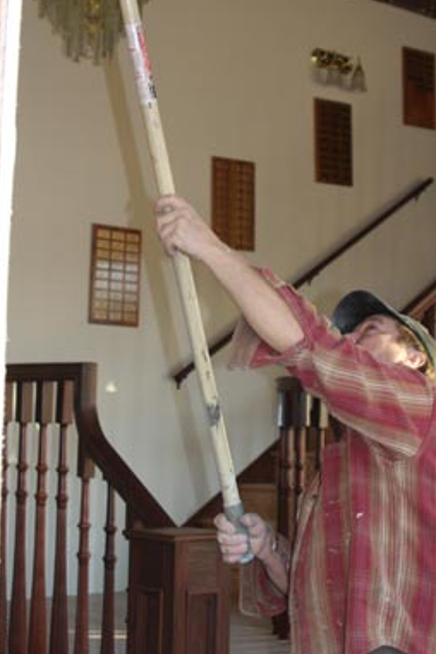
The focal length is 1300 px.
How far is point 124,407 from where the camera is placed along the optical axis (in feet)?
23.5

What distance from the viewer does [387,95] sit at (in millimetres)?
8680

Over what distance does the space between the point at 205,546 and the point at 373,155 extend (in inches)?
218

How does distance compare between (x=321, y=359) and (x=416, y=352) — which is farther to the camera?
(x=416, y=352)

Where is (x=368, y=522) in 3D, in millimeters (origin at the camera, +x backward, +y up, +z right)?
(-2159, -323, 248)

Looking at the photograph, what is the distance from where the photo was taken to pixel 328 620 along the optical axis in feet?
7.26

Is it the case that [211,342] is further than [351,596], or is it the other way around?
[211,342]

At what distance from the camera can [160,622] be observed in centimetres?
336

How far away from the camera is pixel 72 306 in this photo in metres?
7.02

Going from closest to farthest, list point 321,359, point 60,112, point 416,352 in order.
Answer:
point 321,359, point 416,352, point 60,112

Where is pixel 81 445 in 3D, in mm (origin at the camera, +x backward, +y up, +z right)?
(-4312, -391, -450)

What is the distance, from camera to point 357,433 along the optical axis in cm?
221

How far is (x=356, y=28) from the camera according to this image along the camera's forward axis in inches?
335

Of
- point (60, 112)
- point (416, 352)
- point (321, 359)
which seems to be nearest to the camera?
point (321, 359)

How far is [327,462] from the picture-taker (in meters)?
2.31

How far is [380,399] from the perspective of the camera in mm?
2030

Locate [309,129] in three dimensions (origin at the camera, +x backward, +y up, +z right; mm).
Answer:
(-8218, 1253, 583)

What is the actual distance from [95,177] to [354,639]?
527 cm

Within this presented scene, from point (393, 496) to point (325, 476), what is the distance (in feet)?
0.60

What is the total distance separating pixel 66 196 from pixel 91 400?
2.78 m

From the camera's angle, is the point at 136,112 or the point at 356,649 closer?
the point at 356,649

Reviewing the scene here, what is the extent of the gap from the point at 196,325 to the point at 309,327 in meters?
0.18

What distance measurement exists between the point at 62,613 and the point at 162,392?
3.06m
